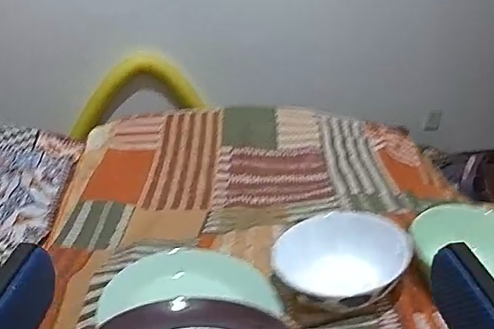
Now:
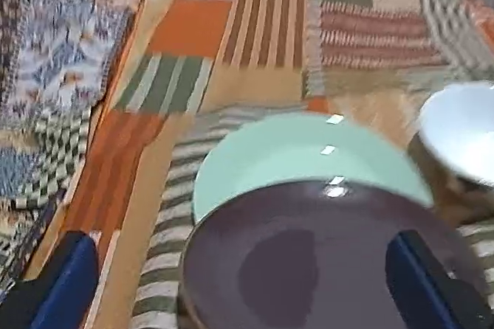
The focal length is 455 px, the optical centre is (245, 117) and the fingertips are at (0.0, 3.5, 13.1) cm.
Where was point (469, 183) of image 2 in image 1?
[308, 296]
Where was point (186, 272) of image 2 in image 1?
out of view
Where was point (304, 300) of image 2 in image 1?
out of view
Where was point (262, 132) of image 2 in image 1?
[152, 264]
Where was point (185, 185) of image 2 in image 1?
[96, 303]
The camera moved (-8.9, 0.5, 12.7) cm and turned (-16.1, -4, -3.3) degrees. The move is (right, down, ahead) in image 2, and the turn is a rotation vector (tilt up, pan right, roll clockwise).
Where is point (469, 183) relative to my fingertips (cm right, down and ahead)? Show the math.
Match in image 1: (308, 296)
Lens distortion: too large to triangulate
Depth ≈ 31.9 cm
Right of the camera ≈ 17.3 cm
Down from the camera ≈ 5.1 cm
Offset = (right, down, depth) - fingertips = (17.3, 5.1, 31.9) - (0.0, 3.5, 13.1) = (17.3, 1.6, 18.8) cm
Is that point where the fingertips would close? no
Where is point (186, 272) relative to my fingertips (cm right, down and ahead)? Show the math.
Match in image 1: out of view, so can't triangulate
Depth ≈ 25.7 cm
Right of the camera ≈ -3.5 cm
Down from the camera ≈ 9.2 cm
Offset = (right, down, depth) - fingertips = (-3.5, 9.2, 25.7) - (0.0, 3.5, 13.1) = (-3.5, 5.7, 12.6) cm
Is that point where the fingertips would close? no
